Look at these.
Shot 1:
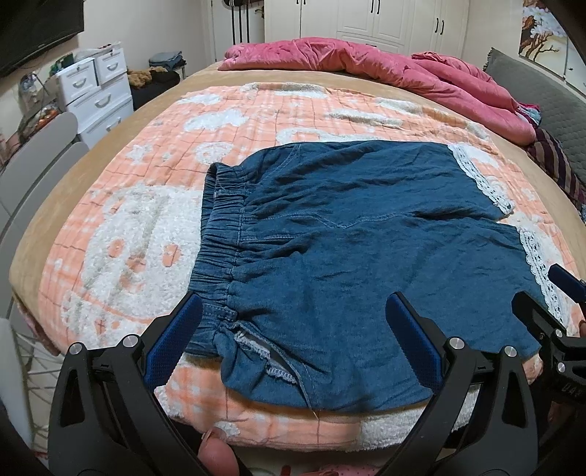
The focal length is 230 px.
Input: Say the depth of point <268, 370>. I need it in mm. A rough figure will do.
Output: 137
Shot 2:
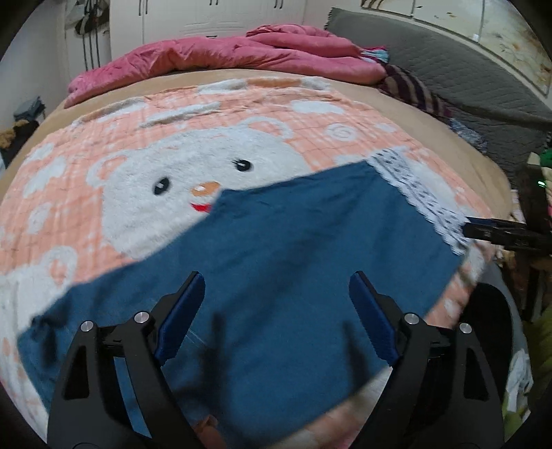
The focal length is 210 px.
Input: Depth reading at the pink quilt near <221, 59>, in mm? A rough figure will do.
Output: 696
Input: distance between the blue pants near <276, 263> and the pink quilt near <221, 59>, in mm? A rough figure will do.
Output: 921
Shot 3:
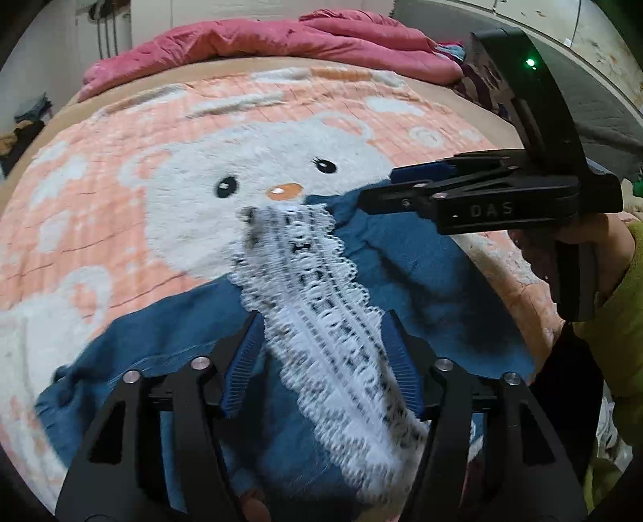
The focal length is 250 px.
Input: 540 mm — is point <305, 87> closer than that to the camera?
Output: Yes.
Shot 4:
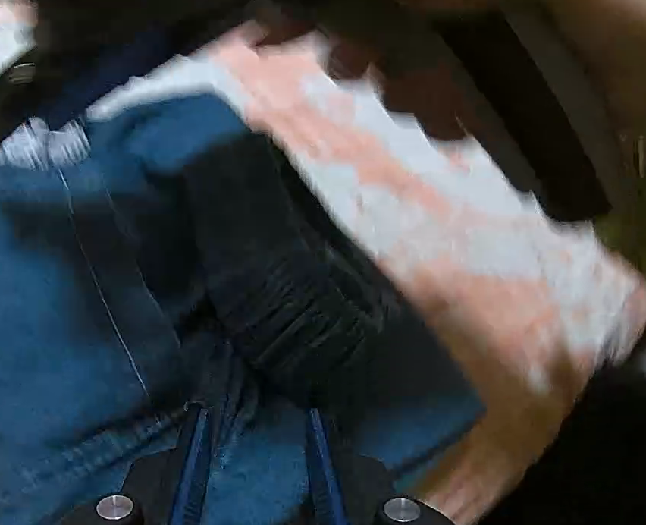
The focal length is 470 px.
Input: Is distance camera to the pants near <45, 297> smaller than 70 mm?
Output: No.
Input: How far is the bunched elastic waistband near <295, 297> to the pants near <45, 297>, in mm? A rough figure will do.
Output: 76
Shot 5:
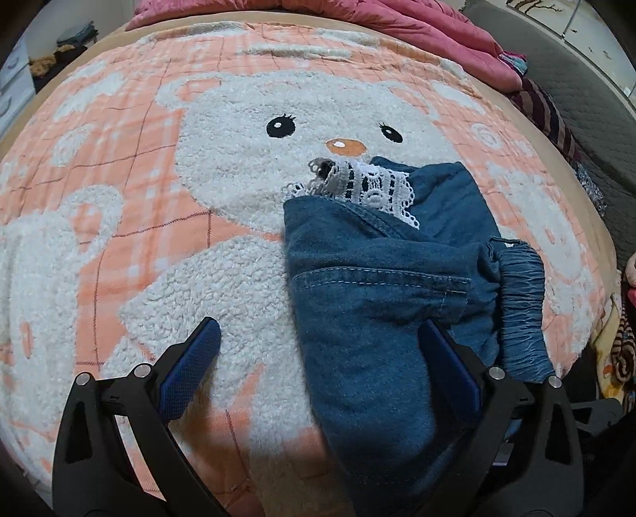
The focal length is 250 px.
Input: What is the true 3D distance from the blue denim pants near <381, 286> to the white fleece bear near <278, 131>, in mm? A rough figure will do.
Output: 158
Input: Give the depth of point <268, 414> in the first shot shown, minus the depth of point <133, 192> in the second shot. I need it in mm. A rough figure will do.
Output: -94
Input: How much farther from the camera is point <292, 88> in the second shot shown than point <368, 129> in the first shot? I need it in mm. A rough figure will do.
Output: 80
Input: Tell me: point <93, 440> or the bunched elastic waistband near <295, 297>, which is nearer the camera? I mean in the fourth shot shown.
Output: point <93, 440>
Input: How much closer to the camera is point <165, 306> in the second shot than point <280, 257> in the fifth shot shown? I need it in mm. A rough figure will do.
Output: 58
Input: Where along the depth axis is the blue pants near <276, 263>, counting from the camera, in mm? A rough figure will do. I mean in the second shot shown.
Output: 186
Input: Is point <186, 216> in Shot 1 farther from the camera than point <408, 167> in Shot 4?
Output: No.
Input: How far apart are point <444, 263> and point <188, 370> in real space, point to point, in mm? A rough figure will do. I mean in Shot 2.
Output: 289
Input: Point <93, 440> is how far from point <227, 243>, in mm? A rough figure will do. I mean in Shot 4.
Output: 72
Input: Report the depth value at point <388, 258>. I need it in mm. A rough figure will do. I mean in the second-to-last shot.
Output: 248
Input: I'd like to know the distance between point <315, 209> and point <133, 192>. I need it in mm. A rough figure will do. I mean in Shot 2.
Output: 228
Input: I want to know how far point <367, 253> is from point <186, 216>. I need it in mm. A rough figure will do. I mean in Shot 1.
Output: 201
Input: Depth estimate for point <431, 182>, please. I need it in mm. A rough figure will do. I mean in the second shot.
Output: 324
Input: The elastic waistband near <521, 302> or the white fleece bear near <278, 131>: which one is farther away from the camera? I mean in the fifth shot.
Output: white fleece bear
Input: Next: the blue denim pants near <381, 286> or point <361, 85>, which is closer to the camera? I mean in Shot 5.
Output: blue denim pants near <381, 286>
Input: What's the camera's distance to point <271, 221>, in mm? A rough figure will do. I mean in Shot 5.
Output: 146
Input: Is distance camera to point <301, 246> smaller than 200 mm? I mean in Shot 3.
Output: Yes.
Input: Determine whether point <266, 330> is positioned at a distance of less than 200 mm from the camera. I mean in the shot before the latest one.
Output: Yes.
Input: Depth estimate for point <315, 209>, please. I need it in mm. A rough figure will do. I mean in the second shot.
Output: 233
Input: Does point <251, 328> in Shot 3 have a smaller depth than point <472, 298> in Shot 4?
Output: Yes.
